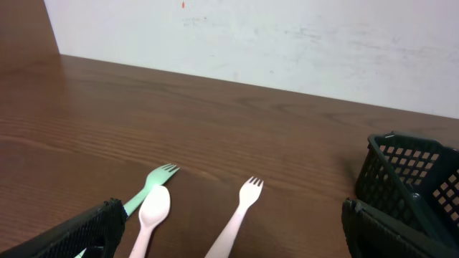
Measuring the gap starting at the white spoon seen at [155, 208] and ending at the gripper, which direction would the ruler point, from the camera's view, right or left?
Right.

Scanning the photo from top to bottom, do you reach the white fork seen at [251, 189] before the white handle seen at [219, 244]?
Yes.

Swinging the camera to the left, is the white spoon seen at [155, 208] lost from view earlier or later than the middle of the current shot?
Later.

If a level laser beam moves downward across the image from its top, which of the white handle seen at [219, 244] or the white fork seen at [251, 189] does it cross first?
The white fork.

